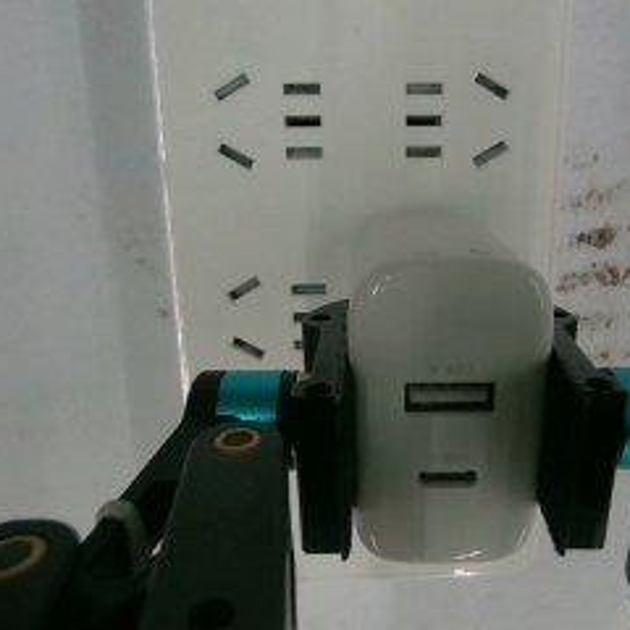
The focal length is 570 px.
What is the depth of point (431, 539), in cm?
9.5
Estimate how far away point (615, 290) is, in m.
0.162
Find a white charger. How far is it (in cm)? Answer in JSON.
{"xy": [450, 308], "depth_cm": 8.4}
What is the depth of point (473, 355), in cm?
8.6
